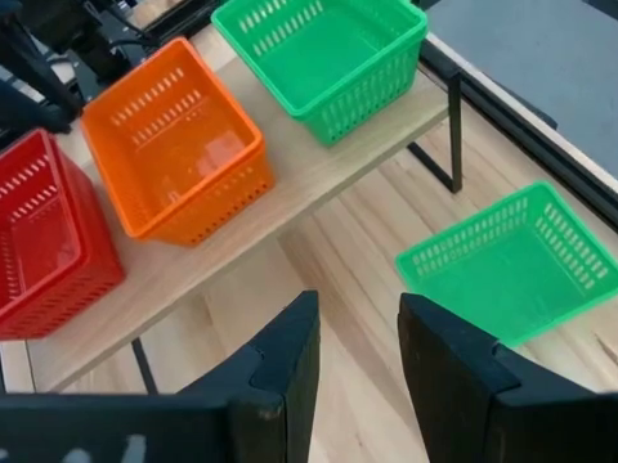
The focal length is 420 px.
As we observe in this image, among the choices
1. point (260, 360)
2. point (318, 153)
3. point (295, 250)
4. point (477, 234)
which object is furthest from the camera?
point (295, 250)

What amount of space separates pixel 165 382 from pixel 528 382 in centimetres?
47.4

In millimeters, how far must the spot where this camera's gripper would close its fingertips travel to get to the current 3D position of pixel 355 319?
329

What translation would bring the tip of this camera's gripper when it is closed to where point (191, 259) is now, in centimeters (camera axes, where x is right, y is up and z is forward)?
(-11.0, -0.3, 23.6)

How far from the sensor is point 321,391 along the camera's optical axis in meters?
0.408

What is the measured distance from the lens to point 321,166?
0.341 metres

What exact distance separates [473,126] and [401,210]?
0.429ft

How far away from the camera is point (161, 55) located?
361mm

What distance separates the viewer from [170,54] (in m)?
0.362

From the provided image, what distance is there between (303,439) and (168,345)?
449 millimetres

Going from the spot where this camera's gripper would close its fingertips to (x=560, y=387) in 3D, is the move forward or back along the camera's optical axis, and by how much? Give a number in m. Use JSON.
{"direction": "back", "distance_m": 0.050}

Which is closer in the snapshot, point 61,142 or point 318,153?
point 318,153

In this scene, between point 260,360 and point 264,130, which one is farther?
point 264,130

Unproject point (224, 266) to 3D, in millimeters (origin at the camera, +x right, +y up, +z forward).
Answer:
(-67, -28, 334)

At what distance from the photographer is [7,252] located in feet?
1.279

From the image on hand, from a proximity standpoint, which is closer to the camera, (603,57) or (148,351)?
(148,351)

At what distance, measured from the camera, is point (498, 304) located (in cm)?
38.9

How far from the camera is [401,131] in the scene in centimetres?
33.0

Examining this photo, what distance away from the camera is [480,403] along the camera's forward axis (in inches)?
2.45

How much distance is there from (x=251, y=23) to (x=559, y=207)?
315 millimetres

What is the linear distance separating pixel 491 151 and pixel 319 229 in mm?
210

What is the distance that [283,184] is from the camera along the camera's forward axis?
1.134 ft

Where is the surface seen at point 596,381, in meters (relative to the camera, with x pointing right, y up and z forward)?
(0.243, -0.127, 0.340)

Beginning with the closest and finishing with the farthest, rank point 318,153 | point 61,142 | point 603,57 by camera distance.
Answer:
1. point 318,153
2. point 61,142
3. point 603,57

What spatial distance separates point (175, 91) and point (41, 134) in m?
0.119

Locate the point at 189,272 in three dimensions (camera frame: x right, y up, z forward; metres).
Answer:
(-0.096, -0.033, 0.340)

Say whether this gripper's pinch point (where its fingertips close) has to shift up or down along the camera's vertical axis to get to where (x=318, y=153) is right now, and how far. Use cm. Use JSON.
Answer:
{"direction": "up", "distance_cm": 8.4}
